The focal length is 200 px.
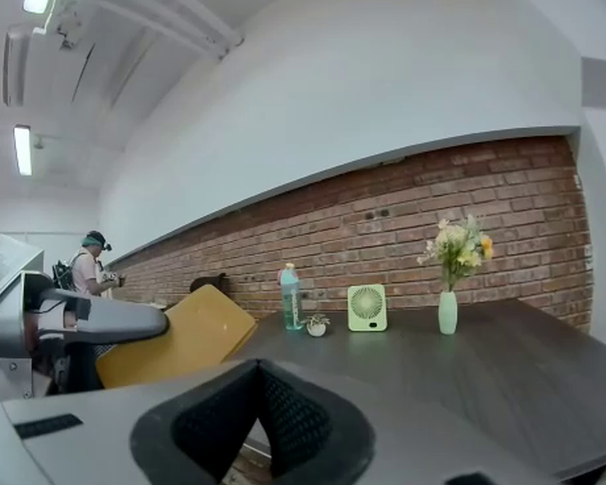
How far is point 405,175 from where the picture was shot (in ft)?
2.928

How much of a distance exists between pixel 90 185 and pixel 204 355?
5004mm

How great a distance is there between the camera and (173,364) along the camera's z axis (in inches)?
5.02

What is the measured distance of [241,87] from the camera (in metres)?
1.166

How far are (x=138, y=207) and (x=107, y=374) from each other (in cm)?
241.4

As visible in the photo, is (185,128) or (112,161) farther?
(112,161)

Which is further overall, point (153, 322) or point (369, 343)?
point (369, 343)

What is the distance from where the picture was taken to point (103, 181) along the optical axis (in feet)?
8.798

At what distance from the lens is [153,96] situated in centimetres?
163.5

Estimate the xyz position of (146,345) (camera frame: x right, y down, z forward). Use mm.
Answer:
(-130, 87, 122)

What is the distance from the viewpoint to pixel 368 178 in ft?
3.162

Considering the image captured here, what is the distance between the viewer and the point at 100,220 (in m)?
2.676

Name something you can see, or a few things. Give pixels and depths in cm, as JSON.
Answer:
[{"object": "yellow box", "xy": [179, 335], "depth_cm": 14.6}]

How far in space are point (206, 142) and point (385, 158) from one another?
118.9cm

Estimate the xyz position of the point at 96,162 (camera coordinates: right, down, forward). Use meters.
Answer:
(-3.345, -1.496, 2.183)

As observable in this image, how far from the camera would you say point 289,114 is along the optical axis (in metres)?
1.009

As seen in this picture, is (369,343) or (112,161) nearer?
(369,343)

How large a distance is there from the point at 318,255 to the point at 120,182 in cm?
305.7
